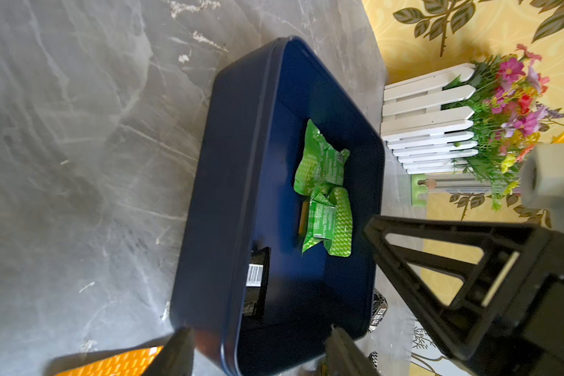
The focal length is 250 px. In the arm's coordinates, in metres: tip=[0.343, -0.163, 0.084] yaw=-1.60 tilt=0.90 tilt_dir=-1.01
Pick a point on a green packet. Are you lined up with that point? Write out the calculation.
Green packet: pixel (329, 227)
Where the gripper would land, going straight down: (160, 288)
Gap right in the picture ≈ 0.174 m
Gap up in the picture ≈ 0.022 m
Picture right, in the arm's axes = (cos(yaw), sin(yaw)) = (cos(-1.60), sin(-1.60)) = (-0.029, -1.000)
Picture up, in the arm's axes = (-sin(yaw), cos(yaw)) = (1.000, -0.029)
Move = gap right × picture right + gap up × picture up = 0.174 × (-0.029, -1.000) + 0.022 × (1.000, -0.029) = (0.017, -0.175) m
Target = tip + move = (0.343, -0.163) + (0.017, -0.175) = (0.360, -0.338) m
Length of the move = √(0.017² + (-0.175)²) = 0.176 m
Lined up (within 0.02 m)? 0.176 ≥ 0.02, so no
